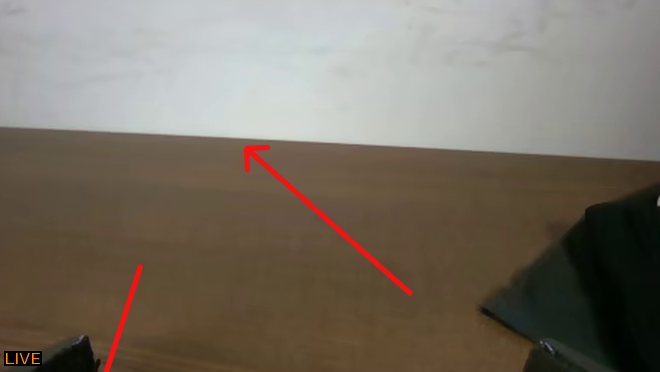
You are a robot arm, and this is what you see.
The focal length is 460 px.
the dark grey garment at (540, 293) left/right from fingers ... 181 millimeters to the right.
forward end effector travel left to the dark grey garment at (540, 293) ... 225 millimeters.
